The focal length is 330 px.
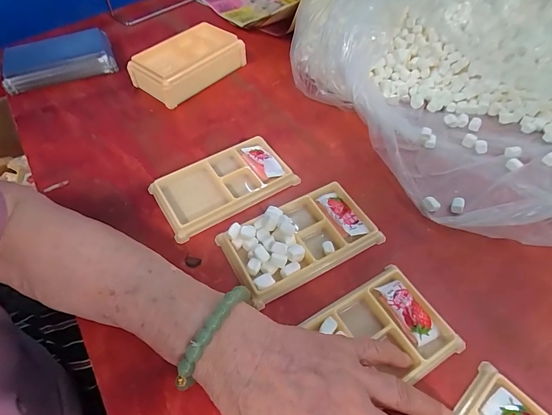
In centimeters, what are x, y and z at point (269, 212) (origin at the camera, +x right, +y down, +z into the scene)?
(-0.6, 0.5, 30.1)

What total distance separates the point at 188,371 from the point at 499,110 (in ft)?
1.46

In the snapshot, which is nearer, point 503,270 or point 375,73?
point 503,270

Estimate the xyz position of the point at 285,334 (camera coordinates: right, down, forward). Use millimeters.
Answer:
(6, 81, 213)

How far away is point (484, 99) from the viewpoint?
414 millimetres

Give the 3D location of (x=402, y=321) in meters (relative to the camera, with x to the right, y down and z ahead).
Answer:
(0.099, 0.089, 0.259)

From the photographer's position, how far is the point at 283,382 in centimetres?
19.2

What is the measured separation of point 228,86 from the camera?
446 mm

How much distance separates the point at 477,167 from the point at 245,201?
0.25 meters

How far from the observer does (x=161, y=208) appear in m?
0.33

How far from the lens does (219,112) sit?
420mm

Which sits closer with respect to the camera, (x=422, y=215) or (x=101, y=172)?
(x=422, y=215)

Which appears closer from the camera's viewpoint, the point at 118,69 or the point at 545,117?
the point at 545,117

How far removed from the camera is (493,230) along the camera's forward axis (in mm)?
306

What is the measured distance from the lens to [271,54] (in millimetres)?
496

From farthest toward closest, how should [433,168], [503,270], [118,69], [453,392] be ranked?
1. [118,69]
2. [433,168]
3. [503,270]
4. [453,392]

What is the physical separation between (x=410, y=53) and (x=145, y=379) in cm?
48.1

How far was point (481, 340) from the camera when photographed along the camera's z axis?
0.859 ft

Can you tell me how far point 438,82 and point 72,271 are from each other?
45.4cm

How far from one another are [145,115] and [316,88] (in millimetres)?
218

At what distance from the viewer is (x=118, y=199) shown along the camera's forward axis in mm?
341

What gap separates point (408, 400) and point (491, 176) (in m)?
0.25

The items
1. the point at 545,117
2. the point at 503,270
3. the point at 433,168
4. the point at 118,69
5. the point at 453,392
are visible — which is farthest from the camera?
the point at 118,69
